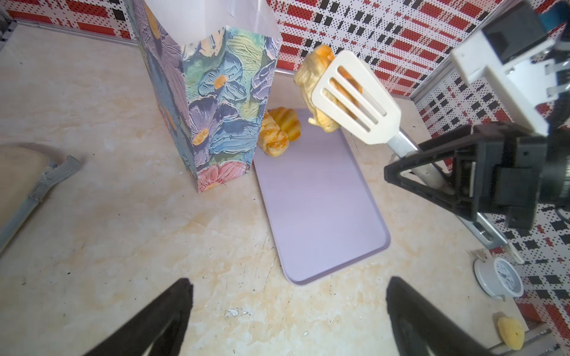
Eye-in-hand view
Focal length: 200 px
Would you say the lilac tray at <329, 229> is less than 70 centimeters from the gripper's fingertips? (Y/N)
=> Y
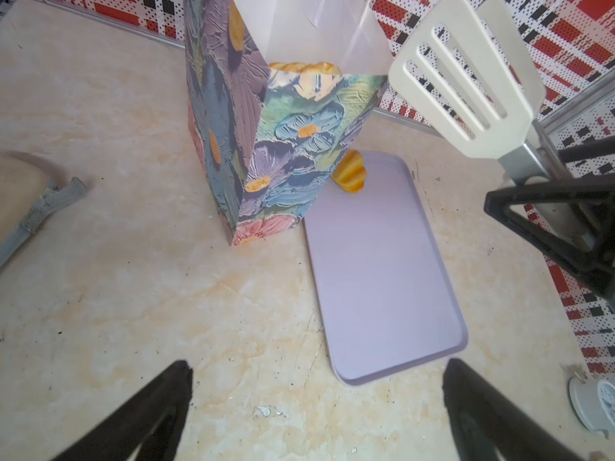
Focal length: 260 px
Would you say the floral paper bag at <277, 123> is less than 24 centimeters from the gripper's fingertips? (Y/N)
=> Y
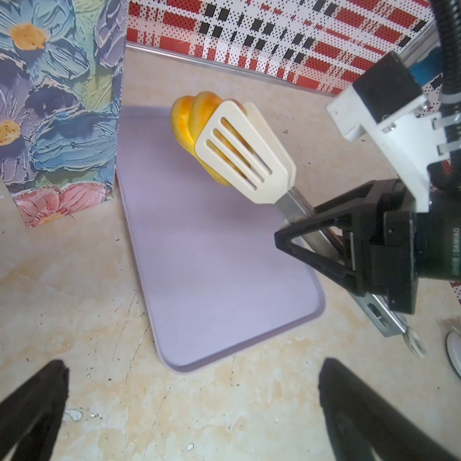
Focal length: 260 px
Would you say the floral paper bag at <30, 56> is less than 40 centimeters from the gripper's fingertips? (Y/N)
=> Y
